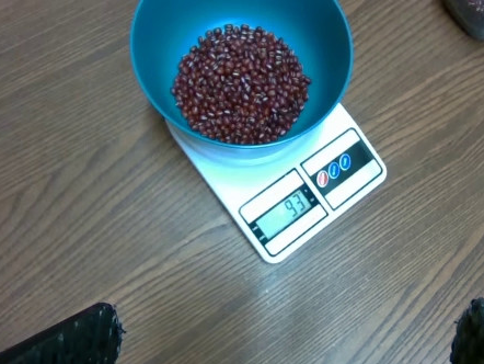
**Question:** Determine the axial distance between the fingertips and the display.
(A) 0.11 m
(B) 0.22 m
**Answer:** (B) 0.22 m

**Question:** In this image, is the blue bowl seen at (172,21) less than 0.1 m from the tips of the fingers?
(A) No
(B) Yes
**Answer:** (A) No

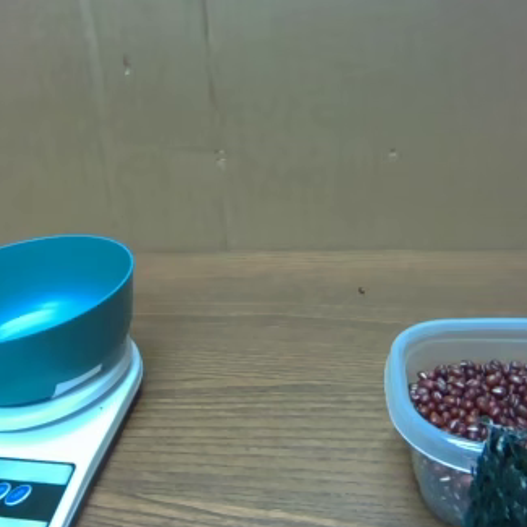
**Question:** Determine the axial distance between the fingertips and the blue bowl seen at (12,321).
(A) 0.79 m
(B) 0.50 m
(C) 0.31 m
**Answer:** (C) 0.31 m

**Question:** In this image, is the white scale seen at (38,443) less than 0.5 m from the tips of the fingers?
(A) Yes
(B) No
**Answer:** (A) Yes

